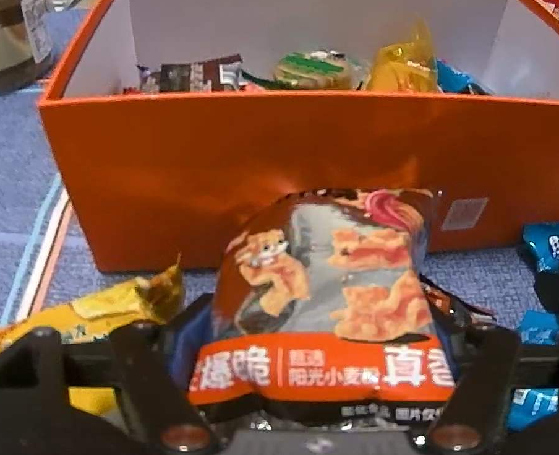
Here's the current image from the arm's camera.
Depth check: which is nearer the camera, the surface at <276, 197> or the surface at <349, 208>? the surface at <349, 208>
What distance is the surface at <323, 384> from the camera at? 10.1 cm
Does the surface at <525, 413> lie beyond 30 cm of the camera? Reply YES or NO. NO
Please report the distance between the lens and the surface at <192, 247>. 21.5 cm
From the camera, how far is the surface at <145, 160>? 17.3 cm
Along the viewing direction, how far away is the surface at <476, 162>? 18.8 cm
